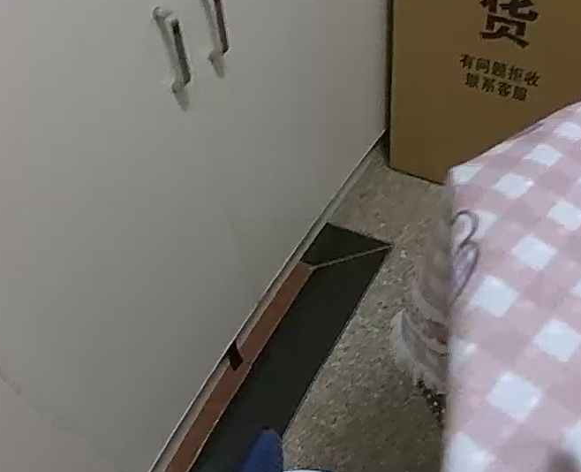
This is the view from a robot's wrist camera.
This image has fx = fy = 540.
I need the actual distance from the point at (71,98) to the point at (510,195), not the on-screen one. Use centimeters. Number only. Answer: 43.4
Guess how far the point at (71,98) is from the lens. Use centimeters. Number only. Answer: 48.3
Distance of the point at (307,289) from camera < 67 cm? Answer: no
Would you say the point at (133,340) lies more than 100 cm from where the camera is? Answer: no
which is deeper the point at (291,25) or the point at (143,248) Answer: point at (291,25)
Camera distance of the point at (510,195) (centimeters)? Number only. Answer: 18.5
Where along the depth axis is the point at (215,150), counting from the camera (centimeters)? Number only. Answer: 71.5
